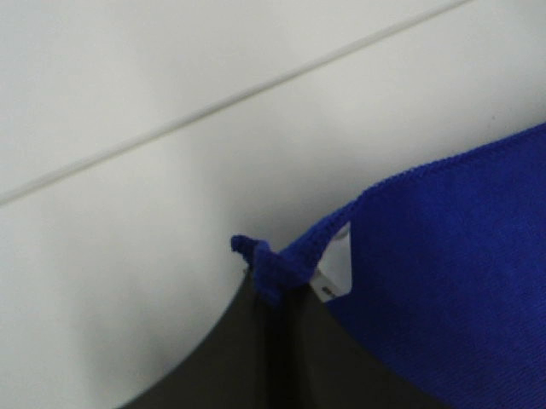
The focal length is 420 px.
I want to know how far the small white tag near [337, 268] is from the camera. [millimetres] No need to be exact. The camera is 168 millimeters from the small white tag near [337, 268].
How far is it from the spot at pixel [92, 114] over to the small white tag near [337, 268] (millimetres)? No need to be exact. ~136 millimeters
Camera-wise, the spot at pixel [211, 250] or the spot at pixel [136, 22], which is closer? The spot at pixel [211, 250], it seems.
How do the spot at pixel [179, 385] and the spot at pixel [110, 180] compare, which is closer to the camera? the spot at pixel [179, 385]
Along the viewing direction, how far away is the spot at pixel [522, 125] (millimetres)? No need to be exact. The camera is 196 millimeters from the spot at pixel [522, 125].
